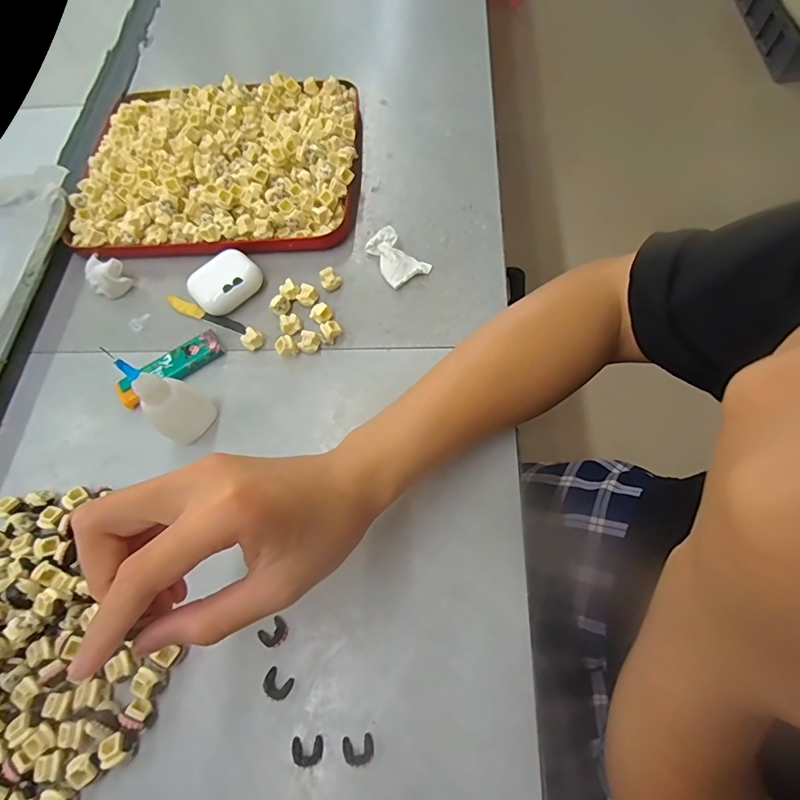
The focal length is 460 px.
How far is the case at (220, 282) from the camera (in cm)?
36.1
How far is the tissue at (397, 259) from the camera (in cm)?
36.3
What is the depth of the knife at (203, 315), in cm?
36.0
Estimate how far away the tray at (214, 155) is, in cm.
41.0
